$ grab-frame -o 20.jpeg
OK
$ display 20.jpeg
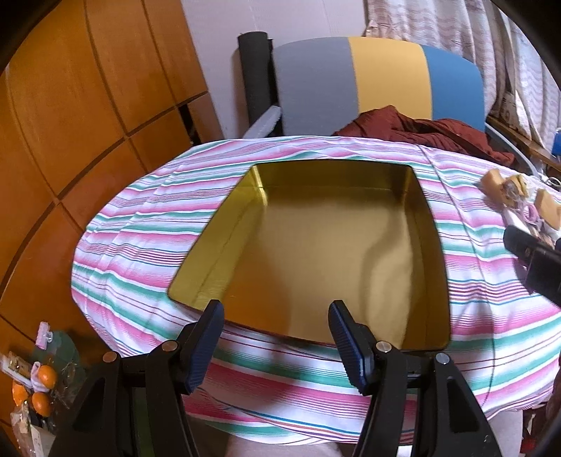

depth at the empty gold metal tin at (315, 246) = 268 mm
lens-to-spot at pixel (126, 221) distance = 432 mm
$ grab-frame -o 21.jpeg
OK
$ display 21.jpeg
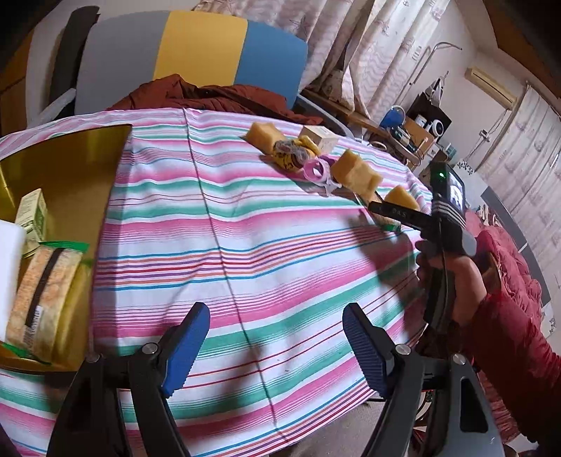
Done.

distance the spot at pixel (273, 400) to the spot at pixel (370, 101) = 1907 mm
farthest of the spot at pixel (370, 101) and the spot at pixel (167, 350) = the spot at pixel (370, 101)
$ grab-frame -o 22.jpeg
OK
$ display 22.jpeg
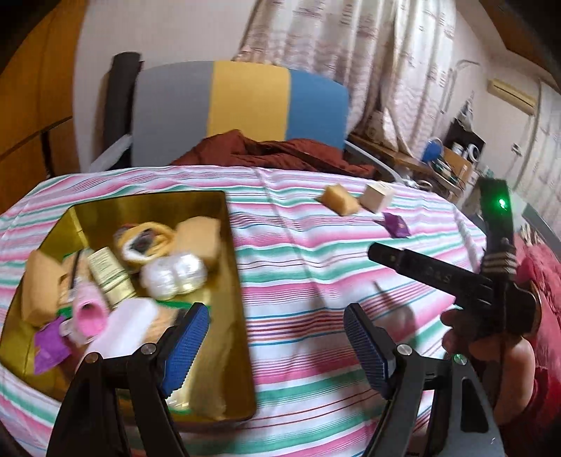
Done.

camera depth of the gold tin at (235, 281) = 188 mm
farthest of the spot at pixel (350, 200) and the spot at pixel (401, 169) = the spot at pixel (401, 169)
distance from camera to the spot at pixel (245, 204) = 362 mm
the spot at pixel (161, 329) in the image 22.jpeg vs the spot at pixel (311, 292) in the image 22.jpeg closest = the spot at pixel (161, 329) in the image 22.jpeg
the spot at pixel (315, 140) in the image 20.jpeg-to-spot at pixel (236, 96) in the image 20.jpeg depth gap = 624 mm
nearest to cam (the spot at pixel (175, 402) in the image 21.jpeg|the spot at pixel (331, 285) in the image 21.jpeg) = the spot at pixel (175, 402) in the image 21.jpeg
